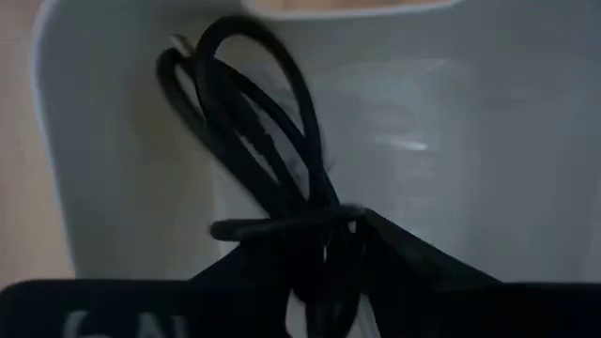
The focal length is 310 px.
> With depth held fixed, what translation aligns the gripper with the white bin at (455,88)? I need it in m.
right: 0.049m and up: 0.046m
> Tell me how far into the scene the white bin sits, measured from the camera. I need it in m.
around 0.116m
